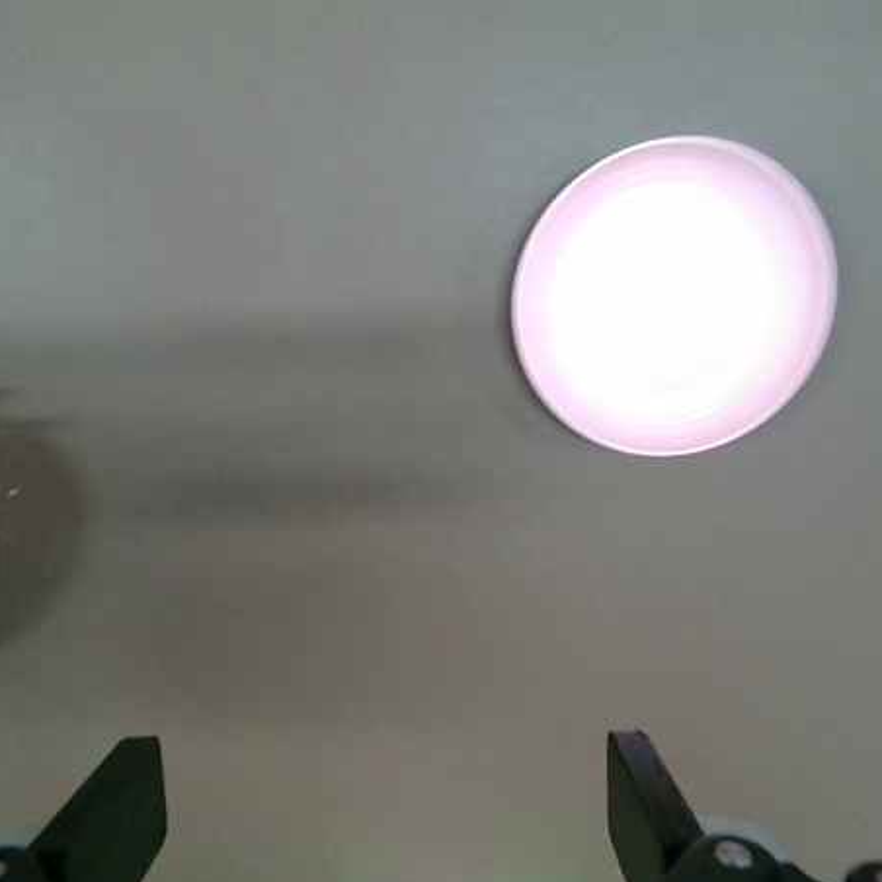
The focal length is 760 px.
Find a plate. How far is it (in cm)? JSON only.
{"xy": [676, 283], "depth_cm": 48.2}
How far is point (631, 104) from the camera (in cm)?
46.0
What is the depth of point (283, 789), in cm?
62.9
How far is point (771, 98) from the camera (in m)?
0.454
